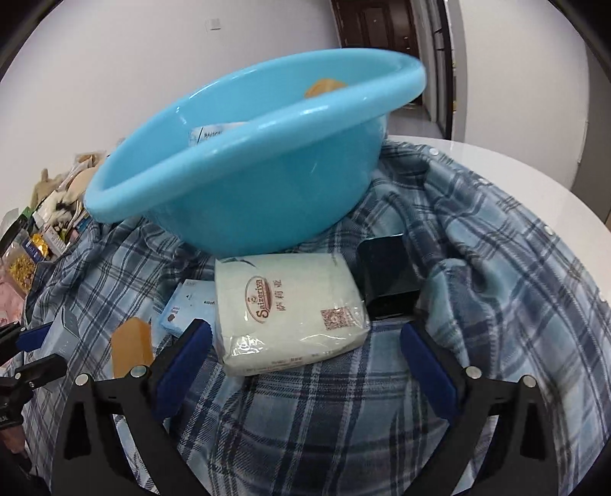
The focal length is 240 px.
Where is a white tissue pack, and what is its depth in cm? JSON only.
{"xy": [290, 305], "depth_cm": 11.1}
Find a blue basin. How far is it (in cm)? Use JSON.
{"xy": [267, 183], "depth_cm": 10.6}
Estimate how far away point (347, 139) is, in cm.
10.5
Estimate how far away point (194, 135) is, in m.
0.190
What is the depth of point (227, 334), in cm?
10.0
